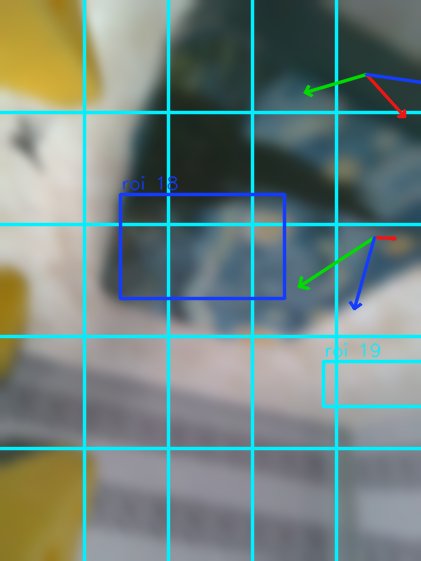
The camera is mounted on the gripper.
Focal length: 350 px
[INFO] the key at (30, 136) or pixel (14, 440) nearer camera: key at (30, 136)
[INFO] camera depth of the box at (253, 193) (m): 0.13
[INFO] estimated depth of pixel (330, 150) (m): 0.11
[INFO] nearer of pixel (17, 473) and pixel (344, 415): pixel (17, 473)
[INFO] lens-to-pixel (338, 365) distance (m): 0.44
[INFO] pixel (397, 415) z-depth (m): 0.58
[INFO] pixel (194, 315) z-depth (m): 0.22
